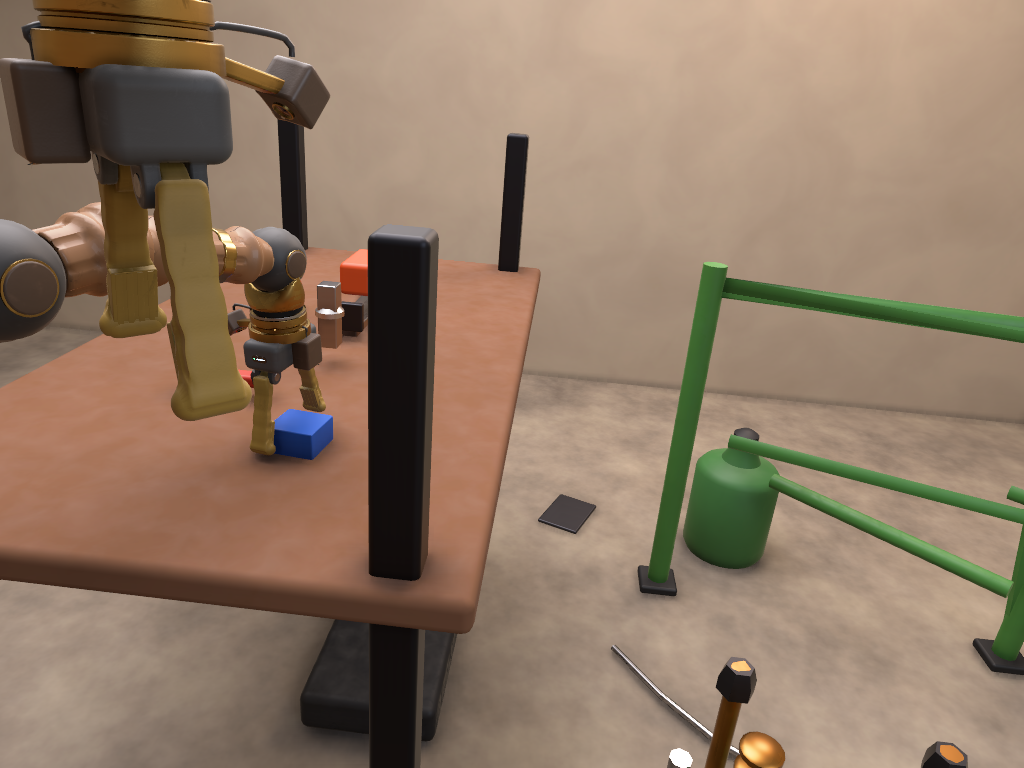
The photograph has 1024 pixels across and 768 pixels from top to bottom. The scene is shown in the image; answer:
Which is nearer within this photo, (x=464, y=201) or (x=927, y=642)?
(x=927, y=642)

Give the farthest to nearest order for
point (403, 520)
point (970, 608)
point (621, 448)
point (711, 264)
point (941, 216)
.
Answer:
point (941, 216) > point (621, 448) > point (970, 608) > point (711, 264) > point (403, 520)

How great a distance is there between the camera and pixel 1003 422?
10.678 feet

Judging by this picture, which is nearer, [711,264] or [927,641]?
[711,264]

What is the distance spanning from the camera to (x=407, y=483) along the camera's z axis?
634mm

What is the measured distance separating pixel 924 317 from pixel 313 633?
5.041 feet

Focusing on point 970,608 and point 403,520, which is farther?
point 970,608

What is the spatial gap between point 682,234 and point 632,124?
497 mm

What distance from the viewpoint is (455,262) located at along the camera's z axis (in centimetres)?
182.6

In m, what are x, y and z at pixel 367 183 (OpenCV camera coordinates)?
(-0.616, -0.855, 3.088)

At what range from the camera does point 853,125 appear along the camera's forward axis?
2844 millimetres

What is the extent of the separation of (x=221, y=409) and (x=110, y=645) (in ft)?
5.50

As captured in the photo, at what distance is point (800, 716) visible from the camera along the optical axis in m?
1.61

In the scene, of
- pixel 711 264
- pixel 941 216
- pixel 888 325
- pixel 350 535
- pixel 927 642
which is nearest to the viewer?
pixel 350 535

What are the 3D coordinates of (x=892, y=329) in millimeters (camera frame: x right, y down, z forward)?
(1649, -236, 3139)

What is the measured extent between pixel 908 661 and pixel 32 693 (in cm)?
200.8

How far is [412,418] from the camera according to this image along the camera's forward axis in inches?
23.97

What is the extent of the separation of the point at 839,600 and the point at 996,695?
1.310 feet

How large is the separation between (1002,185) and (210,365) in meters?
3.41

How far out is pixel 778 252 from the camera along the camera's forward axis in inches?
120.25

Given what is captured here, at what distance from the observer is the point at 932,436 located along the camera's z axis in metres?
3.06

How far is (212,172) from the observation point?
10.254 feet

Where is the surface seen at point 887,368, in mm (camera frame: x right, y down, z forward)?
(1663, -69, 3207)
